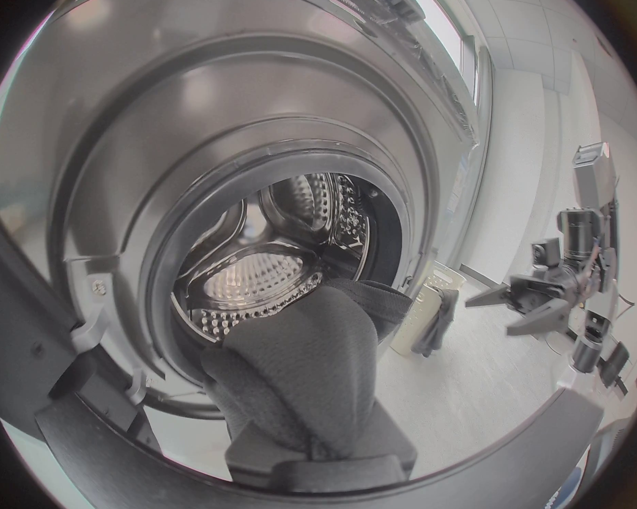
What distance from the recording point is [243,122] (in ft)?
0.268

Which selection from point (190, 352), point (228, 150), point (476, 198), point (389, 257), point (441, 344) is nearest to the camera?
point (228, 150)

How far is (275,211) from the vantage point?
0.421 meters

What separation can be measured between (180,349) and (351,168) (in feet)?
0.683

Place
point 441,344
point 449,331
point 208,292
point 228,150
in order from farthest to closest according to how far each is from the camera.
point 449,331 > point 441,344 > point 208,292 > point 228,150

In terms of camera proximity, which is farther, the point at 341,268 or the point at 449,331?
the point at 449,331

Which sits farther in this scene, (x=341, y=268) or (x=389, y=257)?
(x=341, y=268)

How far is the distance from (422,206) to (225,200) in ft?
0.784

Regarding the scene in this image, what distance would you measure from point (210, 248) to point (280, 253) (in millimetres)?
183

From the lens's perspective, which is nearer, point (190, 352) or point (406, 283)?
point (190, 352)

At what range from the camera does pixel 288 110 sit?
0.299ft

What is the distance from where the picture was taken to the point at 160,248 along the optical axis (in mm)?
81

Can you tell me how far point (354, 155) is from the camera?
4.97 inches

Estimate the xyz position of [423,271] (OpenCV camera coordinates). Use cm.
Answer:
(20.3, 3.3, 31.5)

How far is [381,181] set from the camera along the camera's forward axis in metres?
0.153

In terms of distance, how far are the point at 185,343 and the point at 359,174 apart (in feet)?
0.757

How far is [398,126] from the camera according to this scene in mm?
139

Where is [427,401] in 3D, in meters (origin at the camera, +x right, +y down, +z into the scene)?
(0.409, 0.548, 0.480)

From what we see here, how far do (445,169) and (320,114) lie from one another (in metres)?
0.212

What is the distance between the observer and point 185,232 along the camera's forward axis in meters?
0.087

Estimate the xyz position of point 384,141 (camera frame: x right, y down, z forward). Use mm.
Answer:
(61, -105, 141)

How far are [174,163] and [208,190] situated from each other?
2.5cm

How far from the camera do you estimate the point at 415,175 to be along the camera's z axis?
0.607 ft
